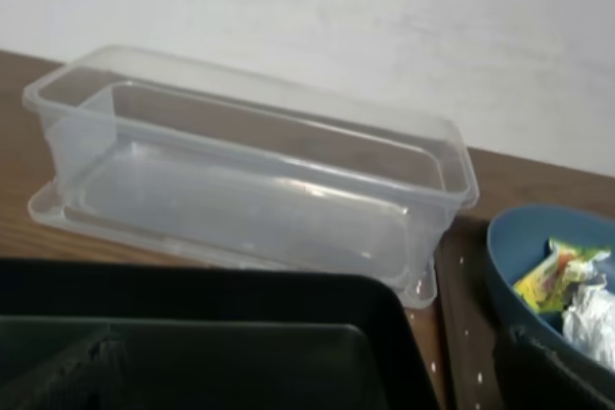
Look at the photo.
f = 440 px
Please give the horizontal and the vertical move that line up the jaws with the black tray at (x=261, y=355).
29 millimetres to the left, 142 millimetres down
How far forward, along the gripper's axis, is the black tray from the tips of the jaws?
About 135 millimetres
